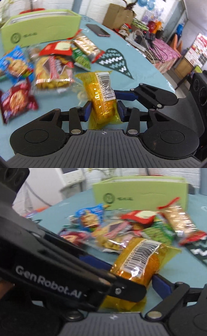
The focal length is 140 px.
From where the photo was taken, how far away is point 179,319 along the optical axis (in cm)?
4.8

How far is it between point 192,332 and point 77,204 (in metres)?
0.59

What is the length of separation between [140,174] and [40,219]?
22.43 inches

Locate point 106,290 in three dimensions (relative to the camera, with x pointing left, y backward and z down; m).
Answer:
(-0.001, -0.071, 0.021)

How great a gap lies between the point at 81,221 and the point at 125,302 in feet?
0.73

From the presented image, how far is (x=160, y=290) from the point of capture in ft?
0.38

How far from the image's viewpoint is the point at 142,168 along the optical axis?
2.055 feet

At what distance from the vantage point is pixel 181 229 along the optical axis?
203 millimetres

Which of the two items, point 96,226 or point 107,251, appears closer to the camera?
point 107,251

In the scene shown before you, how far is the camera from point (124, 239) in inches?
8.50

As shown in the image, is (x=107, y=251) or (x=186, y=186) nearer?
(x=107, y=251)

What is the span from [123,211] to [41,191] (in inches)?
32.25

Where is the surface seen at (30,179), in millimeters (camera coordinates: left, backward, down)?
(590, -856, -548)

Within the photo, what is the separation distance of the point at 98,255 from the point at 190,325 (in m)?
0.20

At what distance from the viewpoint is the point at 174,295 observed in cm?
7.4

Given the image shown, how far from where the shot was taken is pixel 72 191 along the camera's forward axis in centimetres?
88.1

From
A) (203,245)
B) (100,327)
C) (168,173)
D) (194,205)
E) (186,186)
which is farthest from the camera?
(168,173)

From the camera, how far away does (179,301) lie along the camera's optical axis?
68 millimetres

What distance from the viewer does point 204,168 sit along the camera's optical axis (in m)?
0.40

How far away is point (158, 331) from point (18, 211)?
1.28 m

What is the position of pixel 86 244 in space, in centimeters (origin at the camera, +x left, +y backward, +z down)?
(3.0, -24.4, -1.3)

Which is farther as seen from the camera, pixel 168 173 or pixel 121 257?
pixel 168 173

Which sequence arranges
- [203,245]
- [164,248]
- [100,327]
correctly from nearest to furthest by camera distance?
[100,327]
[164,248]
[203,245]
